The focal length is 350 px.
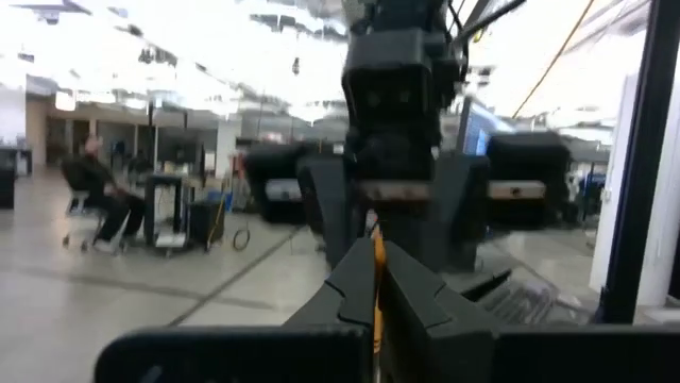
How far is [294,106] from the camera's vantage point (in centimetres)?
530.4

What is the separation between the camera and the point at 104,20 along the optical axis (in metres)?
5.003

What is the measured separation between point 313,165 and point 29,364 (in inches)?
116.16

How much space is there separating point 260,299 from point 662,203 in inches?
149.43

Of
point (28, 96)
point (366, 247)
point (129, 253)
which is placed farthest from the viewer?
point (28, 96)

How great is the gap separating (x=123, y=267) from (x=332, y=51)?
4.026 meters

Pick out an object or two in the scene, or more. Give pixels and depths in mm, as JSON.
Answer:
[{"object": "orange handle", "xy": [379, 255], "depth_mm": 93}]

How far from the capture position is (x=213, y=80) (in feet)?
17.252

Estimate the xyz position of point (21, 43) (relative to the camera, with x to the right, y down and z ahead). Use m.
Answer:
(-4.589, -2.177, 4.878)

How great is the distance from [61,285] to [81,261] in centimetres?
77.6

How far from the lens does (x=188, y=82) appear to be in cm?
525.3

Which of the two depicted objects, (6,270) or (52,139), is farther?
(52,139)

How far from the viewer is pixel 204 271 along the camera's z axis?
3.970 meters

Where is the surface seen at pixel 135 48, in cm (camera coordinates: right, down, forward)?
(-311.5, -220.6, 510.9)

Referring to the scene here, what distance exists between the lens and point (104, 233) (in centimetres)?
390.4

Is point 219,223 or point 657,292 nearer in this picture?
point 657,292

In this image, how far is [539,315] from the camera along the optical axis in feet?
3.118

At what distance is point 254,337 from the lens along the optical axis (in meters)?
0.036
